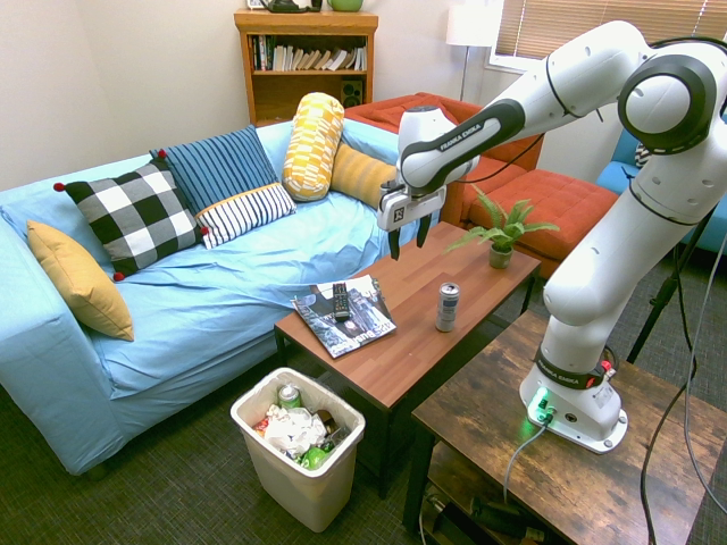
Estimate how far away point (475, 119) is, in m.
0.738
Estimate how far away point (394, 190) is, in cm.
97.2
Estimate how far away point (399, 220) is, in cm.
100.8
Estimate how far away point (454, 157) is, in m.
0.782
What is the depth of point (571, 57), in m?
0.647
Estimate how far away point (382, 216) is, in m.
0.985
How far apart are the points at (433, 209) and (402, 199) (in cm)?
12.5
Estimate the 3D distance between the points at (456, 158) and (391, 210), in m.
0.226
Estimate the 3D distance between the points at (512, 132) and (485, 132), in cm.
4.3
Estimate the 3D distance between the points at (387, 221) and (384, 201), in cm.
4.6
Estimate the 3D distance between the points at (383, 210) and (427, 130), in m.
0.190
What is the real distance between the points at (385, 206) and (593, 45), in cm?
47.3
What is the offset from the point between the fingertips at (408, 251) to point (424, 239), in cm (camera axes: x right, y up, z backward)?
4.0, 3.1, -0.3
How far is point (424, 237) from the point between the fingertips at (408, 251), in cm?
5.2
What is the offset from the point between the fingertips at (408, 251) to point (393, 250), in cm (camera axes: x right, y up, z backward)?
-4.0, 0.1, 4.2
